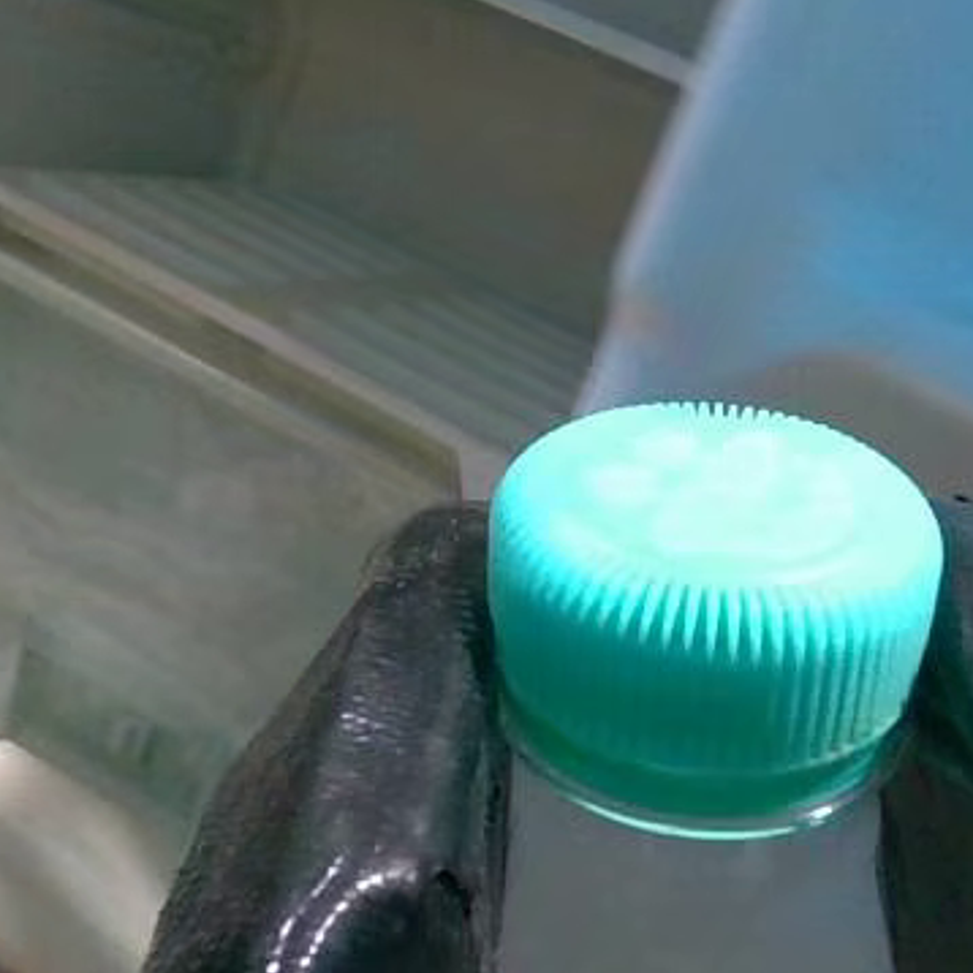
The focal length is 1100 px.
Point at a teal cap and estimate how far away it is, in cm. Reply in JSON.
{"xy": [716, 577], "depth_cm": 6.5}
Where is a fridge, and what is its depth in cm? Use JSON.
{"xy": [123, 354], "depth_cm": 44.9}
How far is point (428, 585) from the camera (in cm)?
7.6
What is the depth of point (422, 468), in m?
0.410
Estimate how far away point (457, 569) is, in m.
0.079
